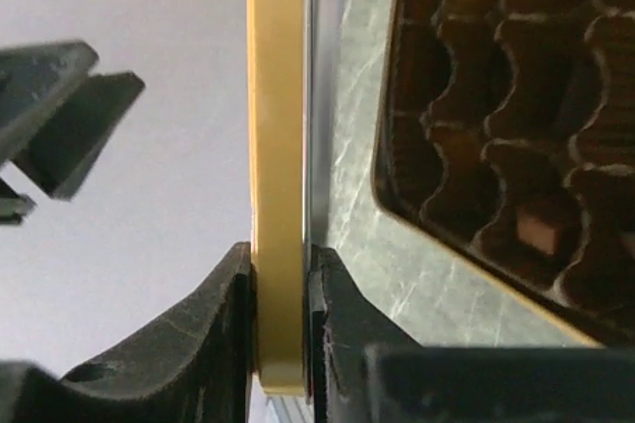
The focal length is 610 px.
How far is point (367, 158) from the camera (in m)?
0.453
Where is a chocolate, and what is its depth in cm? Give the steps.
Location: (547, 216)
Edges: (548, 196), (548, 257)
Apparent size = 257 - 196 = 61 px
Physical size ≈ 2.1 cm
Distance from the camera = focal length × physical size / apparent size = 610 × 2.1 / 61 = 21.0 cm
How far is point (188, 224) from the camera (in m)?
0.567
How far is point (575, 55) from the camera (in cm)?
20.2
